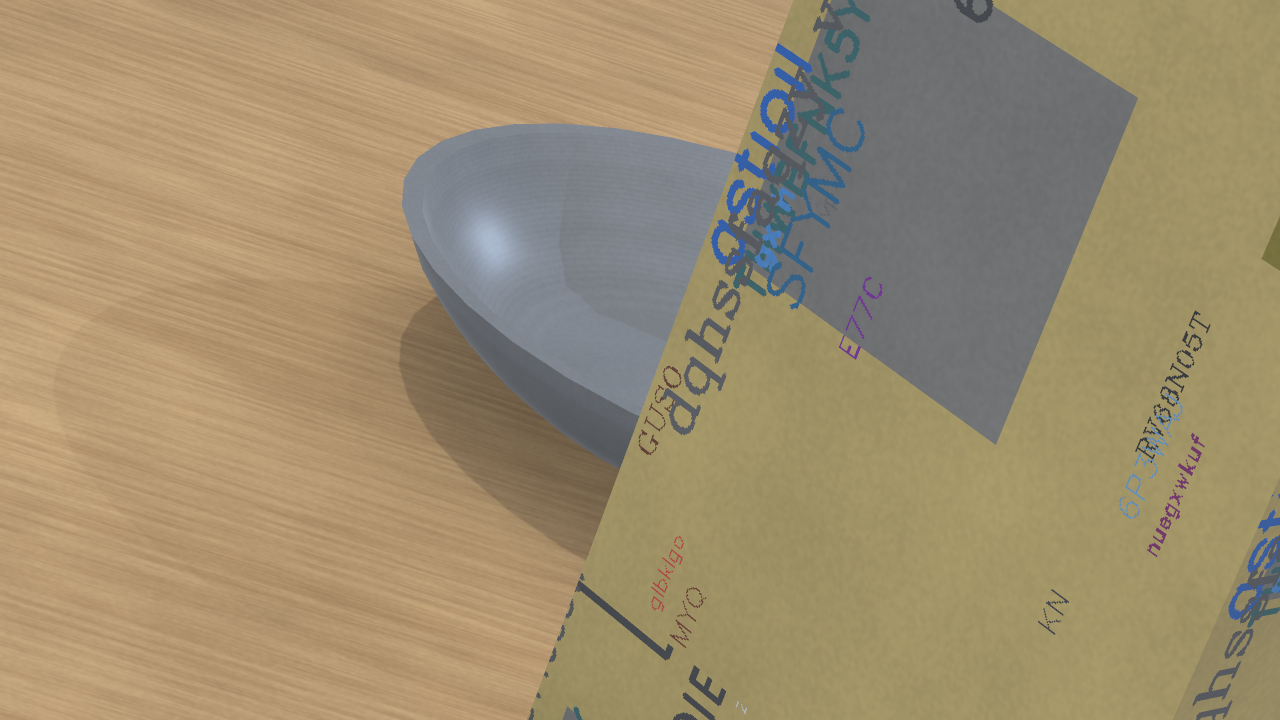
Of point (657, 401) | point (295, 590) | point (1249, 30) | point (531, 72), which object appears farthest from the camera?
point (531, 72)

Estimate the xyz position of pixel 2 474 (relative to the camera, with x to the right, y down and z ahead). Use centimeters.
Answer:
(-7.8, 1.4, 50.2)

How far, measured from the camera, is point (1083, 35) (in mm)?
380

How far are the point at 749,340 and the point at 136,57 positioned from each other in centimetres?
25.0

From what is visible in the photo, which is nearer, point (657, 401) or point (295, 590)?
point (657, 401)

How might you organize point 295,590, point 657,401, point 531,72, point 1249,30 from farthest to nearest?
point 531,72
point 295,590
point 657,401
point 1249,30

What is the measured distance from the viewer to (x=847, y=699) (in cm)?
40.6

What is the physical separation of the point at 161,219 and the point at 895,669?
214 mm

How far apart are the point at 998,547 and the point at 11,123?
0.821 feet

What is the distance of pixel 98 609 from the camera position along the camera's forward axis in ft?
1.573

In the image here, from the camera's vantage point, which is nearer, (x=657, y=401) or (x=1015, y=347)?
(x=1015, y=347)

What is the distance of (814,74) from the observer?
0.403 meters

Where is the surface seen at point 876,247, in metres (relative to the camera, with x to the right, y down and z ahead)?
(0.023, -0.011, 0.399)

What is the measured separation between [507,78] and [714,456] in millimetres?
279

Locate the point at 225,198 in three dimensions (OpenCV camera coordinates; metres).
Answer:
(-0.061, -0.024, 0.602)

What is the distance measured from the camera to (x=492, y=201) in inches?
23.43

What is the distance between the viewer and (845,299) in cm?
40.3

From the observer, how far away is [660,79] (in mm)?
712

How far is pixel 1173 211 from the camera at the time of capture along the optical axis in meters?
0.374

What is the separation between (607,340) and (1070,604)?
0.212 metres

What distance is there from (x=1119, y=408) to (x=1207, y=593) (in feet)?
0.063

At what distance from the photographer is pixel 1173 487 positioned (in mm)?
376
